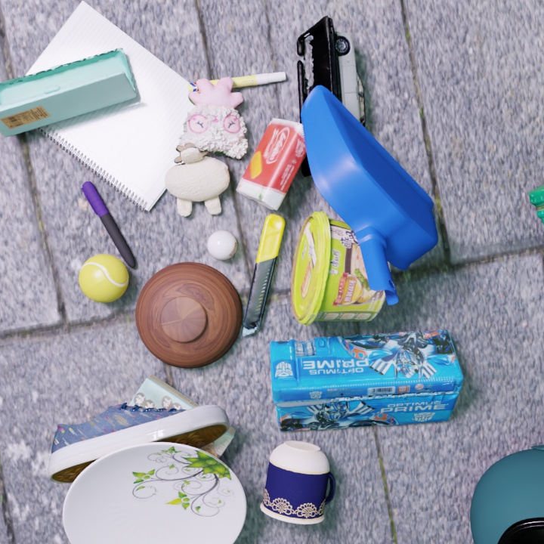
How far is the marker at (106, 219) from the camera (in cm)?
95.0
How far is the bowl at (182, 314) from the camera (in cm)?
92.5
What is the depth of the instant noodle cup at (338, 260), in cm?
88.7
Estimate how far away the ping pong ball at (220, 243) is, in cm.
93.5
